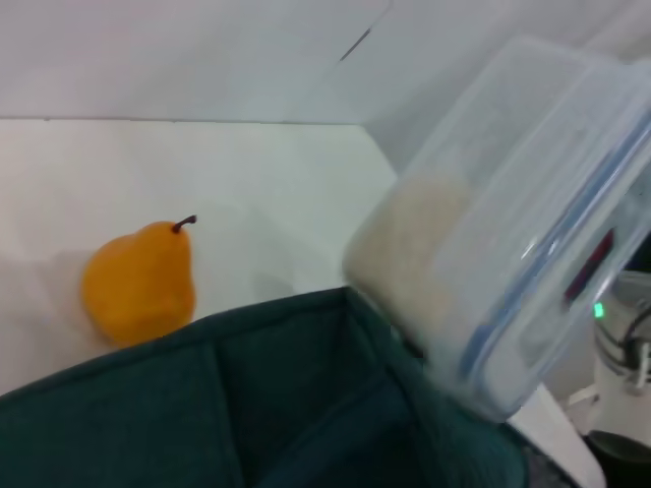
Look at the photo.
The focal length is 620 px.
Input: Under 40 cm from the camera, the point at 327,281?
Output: nope
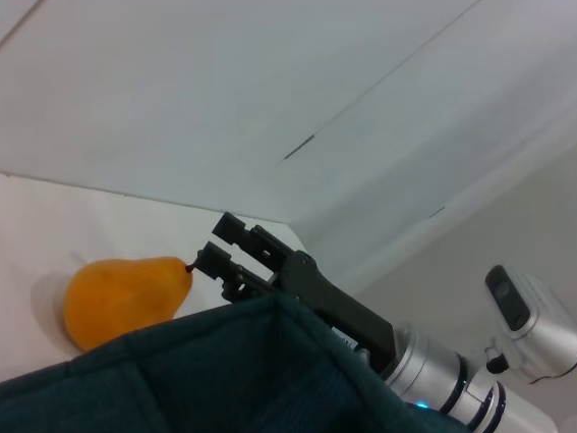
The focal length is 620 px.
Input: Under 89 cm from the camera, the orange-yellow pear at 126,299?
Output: yep
